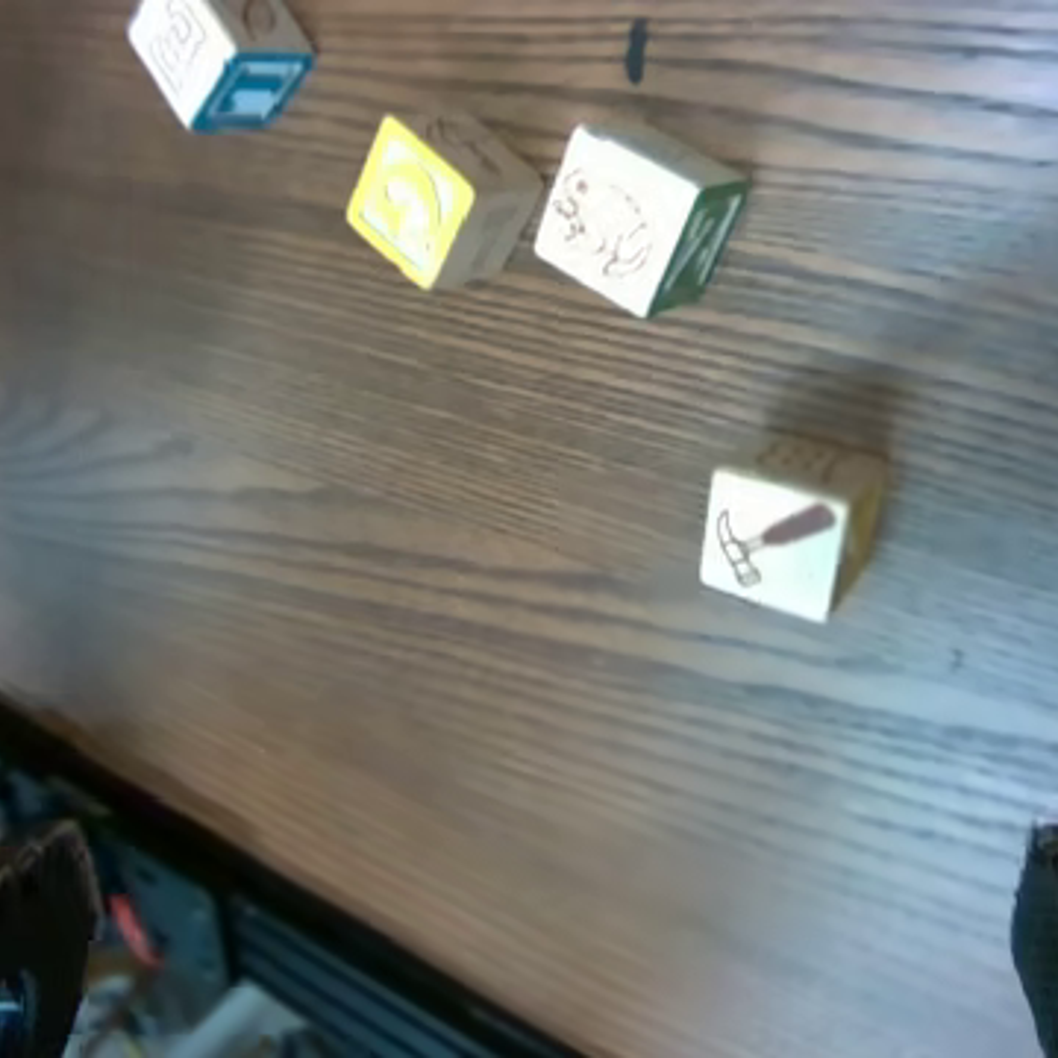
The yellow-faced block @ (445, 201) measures 4.0 centimeters across.
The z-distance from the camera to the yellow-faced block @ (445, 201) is 21.8 centimeters.
